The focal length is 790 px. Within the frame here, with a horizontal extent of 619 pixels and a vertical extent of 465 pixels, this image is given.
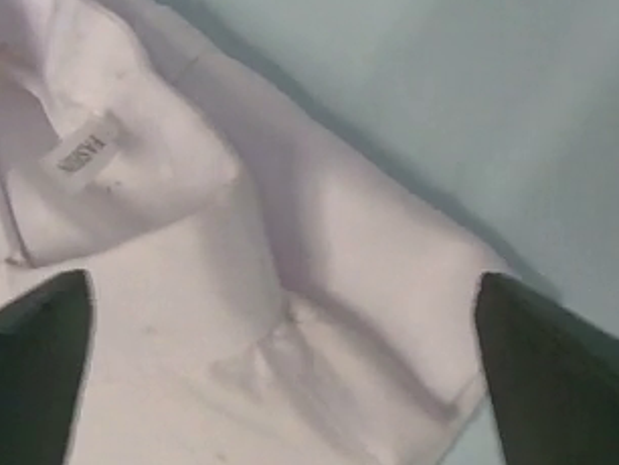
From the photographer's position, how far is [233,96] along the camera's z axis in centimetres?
26.3

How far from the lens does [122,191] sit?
0.274 m

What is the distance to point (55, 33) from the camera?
28.2 cm

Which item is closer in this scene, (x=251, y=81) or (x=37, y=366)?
(x=37, y=366)

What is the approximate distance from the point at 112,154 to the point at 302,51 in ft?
0.257

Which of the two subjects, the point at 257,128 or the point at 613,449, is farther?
the point at 257,128

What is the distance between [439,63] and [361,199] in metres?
0.047

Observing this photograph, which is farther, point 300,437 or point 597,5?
point 300,437

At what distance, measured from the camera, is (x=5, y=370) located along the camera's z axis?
0.105 meters

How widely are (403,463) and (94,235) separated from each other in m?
0.125

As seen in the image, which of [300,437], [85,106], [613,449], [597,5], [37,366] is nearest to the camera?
[613,449]

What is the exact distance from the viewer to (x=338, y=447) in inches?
9.12

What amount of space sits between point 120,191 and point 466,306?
12.6 centimetres

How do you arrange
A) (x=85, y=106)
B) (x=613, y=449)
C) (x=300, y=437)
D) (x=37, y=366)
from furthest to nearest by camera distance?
1. (x=85, y=106)
2. (x=300, y=437)
3. (x=37, y=366)
4. (x=613, y=449)

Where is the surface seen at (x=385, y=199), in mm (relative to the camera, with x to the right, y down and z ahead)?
(22, -10, 236)

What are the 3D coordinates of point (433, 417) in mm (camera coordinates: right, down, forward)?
(35, 53, 230)

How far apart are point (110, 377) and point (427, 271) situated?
11.9 centimetres

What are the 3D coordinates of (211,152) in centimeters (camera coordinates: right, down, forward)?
(-2.9, -2.4, 23.5)

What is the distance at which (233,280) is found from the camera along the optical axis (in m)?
0.228

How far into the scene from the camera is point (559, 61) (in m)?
0.204

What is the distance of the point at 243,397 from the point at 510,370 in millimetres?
126

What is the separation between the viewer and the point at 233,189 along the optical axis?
0.220 meters

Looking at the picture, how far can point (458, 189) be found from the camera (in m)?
0.224
